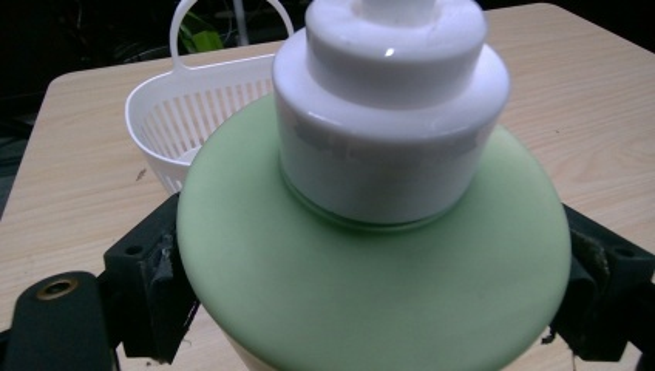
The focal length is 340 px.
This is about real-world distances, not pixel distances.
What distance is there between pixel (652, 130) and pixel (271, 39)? ~169.7 centimetres
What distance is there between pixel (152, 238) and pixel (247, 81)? ~22.4 centimetres
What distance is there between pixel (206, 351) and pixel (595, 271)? ~21.8 centimetres
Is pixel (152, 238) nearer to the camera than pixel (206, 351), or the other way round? Pixel (152, 238)
